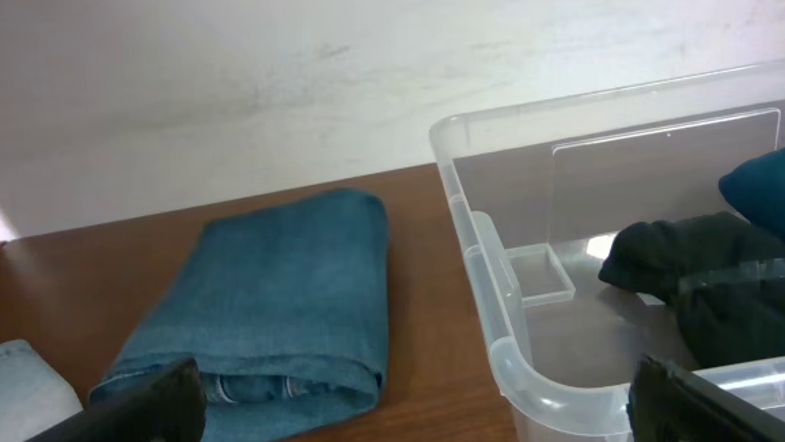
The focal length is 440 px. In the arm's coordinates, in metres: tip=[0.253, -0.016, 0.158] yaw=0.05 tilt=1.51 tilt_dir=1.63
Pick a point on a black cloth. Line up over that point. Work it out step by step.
Black cloth: pixel (762, 309)
Where the gripper would land: below the image
Offset right in the image ≈ 0.185 m
Offset up in the image ≈ 0.132 m
Image right, in the arm's axes = (cos(yaw), sin(yaw)) = (cos(0.05), sin(0.05)) = (0.999, 0.050)
Image up, in the arm's axes = (-sin(yaw), cos(yaw)) = (-0.050, 0.999)
Move = offset right × image right + offset up × image up = 0.185 × (0.999, 0.050) + 0.132 × (-0.050, 0.999) = (0.178, 0.141) m
Target = tip + move = (0.253, -0.016) + (0.178, 0.141) = (0.431, 0.125) m
Length of the move = √(0.178² + 0.141²) = 0.227 m
Lined up before moving (within 0.02 m)? 0.227 ≥ 0.02, so no
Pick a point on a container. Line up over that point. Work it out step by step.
Container: pixel (565, 167)
Where the gripper would land: below the image
Offset right in the image ≈ 0.111 m
Offset up in the image ≈ 0.282 m
Image right, in the arm's axes = (cos(yaw), sin(yaw)) = (cos(0.05), sin(0.05)) = (0.999, 0.050)
Image up, in the arm's axes = (-sin(yaw), cos(yaw)) = (-0.050, 0.999)
Move = offset right × image right + offset up × image up = 0.111 × (0.999, 0.050) + 0.282 × (-0.050, 0.999) = (0.097, 0.287) m
Target = tip + move = (0.253, -0.016) + (0.097, 0.287) = (0.350, 0.271) m
Length of the move = √(0.097² + 0.287²) = 0.303 m
Lined up before moving (within 0.02 m)? 0.303 ≥ 0.02, so no
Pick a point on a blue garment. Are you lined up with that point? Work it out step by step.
Blue garment: pixel (270, 310)
Where the gripper would land: below the image
Offset right in the image ≈ -0.126 m
Offset up in the image ≈ 0.179 m
Image right, in the arm's axes = (cos(yaw), sin(yaw)) = (cos(0.05), sin(0.05)) = (0.999, 0.050)
Image up, in the arm's axes = (-sin(yaw), cos(yaw)) = (-0.050, 0.999)
Move = offset right × image right + offset up × image up = -0.126 × (0.999, 0.050) + 0.179 × (-0.050, 0.999) = (-0.135, 0.173) m
Target = tip + move = (0.253, -0.016) + (-0.135, 0.173) = (0.118, 0.157) m
Length of the move = √((-0.135)² + 0.173²) = 0.219 m
Lined up (within 0.02 m)? 0.219 ≥ 0.02, so no
